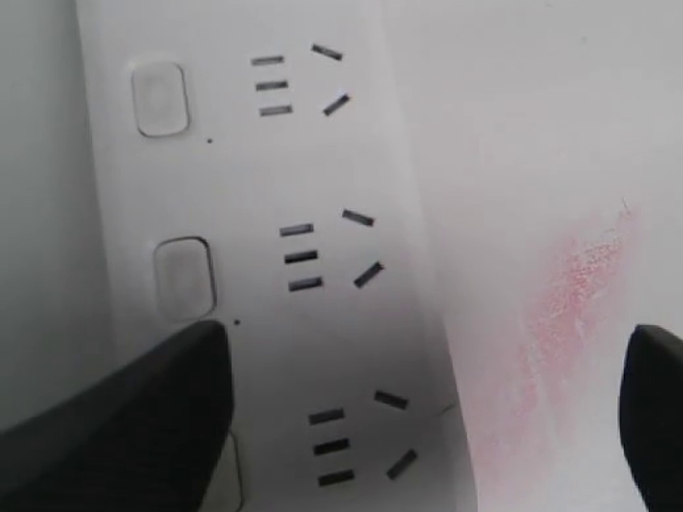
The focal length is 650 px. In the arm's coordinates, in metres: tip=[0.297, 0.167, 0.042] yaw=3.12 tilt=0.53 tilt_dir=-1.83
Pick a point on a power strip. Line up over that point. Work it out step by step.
Power strip: at (258, 202)
Spot straight below the gripper: (409, 390)
Error right in the image ~ -0.035 m
Error up in the image ~ 0.041 m
Image right, in the arm's axes = (cos(yaw), sin(yaw)) = (cos(3.12), sin(3.12)) = (-1.000, 0.022)
Image up, in the arm's axes = (-sin(yaw), cos(yaw)) = (-0.022, -1.000)
Move = error right * image right + error up * image up = -0.035 * (-1.000, 0.022) + 0.041 * (-0.022, -1.000) = (0.034, -0.042) m
New position = tip + move = (0.297, 0.167) + (0.034, -0.042) = (0.331, 0.125) m
Distance to move = sqrt(0.034**2 + (-0.042)**2) = 0.054 m
Lined up already (within 0.02 m)? 0.054 >= 0.02, so no
